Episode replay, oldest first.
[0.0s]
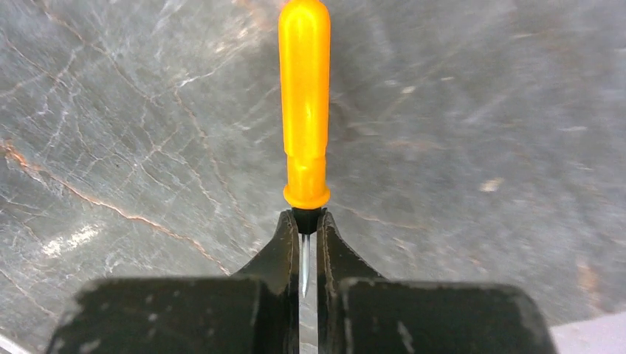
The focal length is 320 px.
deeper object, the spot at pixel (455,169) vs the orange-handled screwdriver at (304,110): The spot at pixel (455,169)
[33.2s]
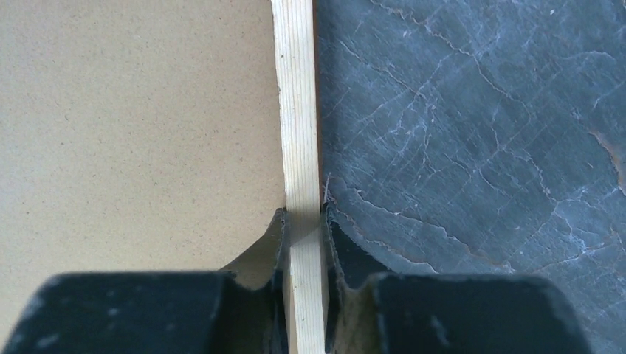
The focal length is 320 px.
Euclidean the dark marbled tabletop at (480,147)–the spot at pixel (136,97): 0.155 meters
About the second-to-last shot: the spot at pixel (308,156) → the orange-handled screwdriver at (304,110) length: 0.017 meters
